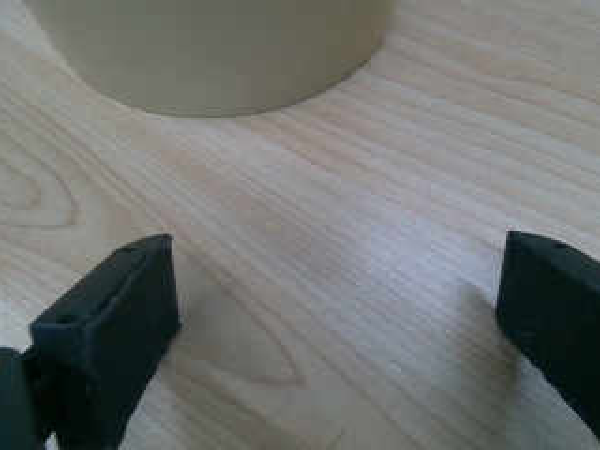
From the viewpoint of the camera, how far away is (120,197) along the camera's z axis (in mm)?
118

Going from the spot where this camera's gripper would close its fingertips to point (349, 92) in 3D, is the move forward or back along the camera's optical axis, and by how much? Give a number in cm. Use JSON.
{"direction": "forward", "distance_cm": 2.5}

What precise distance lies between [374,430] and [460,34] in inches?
5.49

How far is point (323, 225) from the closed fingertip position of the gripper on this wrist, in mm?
7

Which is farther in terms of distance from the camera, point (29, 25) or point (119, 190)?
point (29, 25)

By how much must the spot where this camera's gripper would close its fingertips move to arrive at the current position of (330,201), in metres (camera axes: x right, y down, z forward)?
(-0.001, -0.013, 0.005)

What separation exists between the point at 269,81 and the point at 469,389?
3.91 inches

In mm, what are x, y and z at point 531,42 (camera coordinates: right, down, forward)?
(86, -68, 149)

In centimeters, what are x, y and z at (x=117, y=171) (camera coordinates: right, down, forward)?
(-5.5, -1.6, 12.3)

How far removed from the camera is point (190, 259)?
0.357 ft

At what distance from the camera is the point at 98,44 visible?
0.115m

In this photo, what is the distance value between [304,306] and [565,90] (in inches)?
4.59

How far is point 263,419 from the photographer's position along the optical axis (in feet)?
0.295

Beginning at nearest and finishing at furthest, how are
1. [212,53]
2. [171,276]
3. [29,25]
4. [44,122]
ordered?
[171,276] → [212,53] → [44,122] → [29,25]

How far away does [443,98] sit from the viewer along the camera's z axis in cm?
13.6

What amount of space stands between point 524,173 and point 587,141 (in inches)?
1.04

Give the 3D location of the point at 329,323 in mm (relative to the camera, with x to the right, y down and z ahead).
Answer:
(7, 24, 100)

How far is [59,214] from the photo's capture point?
0.116 meters

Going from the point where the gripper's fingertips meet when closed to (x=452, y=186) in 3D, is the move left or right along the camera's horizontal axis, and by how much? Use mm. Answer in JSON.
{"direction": "right", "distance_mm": 35}

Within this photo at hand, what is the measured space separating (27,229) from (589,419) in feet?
0.443

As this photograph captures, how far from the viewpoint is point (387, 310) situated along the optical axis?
101 mm

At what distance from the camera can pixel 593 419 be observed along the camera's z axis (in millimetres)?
63

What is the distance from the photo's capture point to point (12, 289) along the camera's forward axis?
0.105 meters

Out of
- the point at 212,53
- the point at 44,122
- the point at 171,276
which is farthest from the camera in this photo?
the point at 44,122

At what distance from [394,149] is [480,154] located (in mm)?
27

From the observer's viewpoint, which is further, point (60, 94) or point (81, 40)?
point (60, 94)
